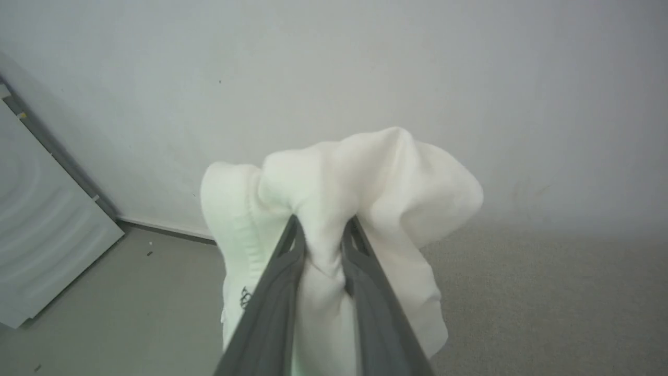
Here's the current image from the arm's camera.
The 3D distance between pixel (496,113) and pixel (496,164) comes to 8.6cm.
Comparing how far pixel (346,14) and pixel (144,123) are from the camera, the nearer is pixel (346,14).
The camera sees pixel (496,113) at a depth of 35.3cm.
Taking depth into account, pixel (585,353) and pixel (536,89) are 29.0cm apart.
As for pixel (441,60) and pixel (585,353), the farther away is pixel (441,60).
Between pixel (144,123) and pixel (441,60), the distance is 80.3cm.
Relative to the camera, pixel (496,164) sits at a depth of 39.8cm.
